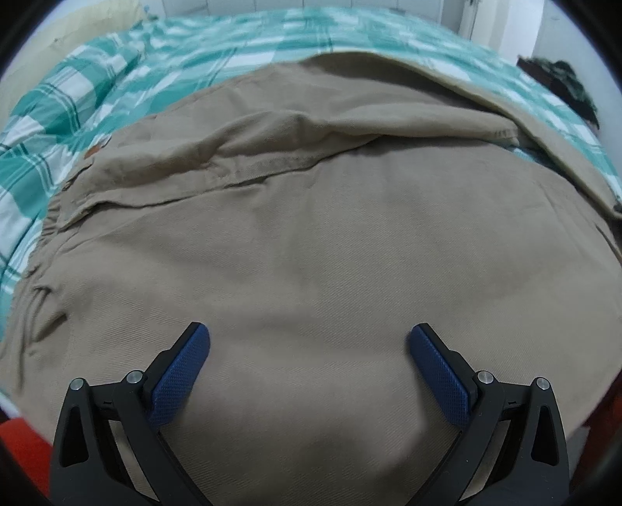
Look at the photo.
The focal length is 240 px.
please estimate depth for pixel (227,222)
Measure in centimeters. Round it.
13 centimeters
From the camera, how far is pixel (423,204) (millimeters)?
120 millimeters
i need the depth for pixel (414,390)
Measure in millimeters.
80 millimeters
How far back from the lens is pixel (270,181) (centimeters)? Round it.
14 centimeters
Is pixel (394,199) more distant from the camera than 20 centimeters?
no
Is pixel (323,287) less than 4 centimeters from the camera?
no
